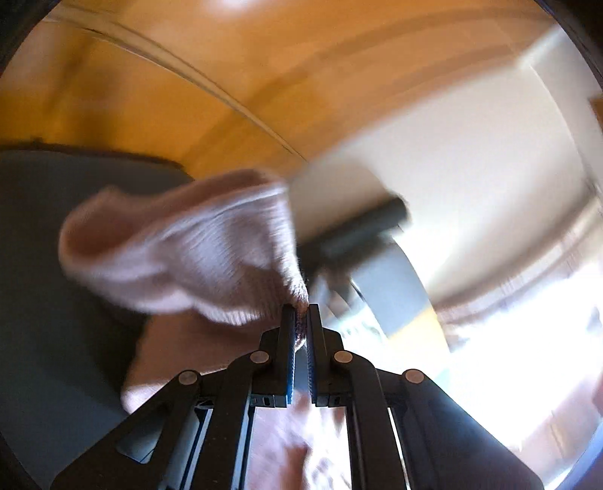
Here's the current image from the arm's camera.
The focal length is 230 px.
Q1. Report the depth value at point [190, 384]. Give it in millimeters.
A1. Looks like 61 millimeters.

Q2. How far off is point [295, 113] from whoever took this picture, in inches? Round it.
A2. Roughly 21 inches from the viewpoint.

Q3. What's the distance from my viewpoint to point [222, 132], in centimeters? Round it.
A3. About 45 centimeters from the camera.

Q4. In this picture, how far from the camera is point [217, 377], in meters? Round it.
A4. I'd estimate 0.07 meters.

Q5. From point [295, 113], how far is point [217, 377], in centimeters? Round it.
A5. Just about 62 centimeters.

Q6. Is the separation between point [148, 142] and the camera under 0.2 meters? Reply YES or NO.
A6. NO

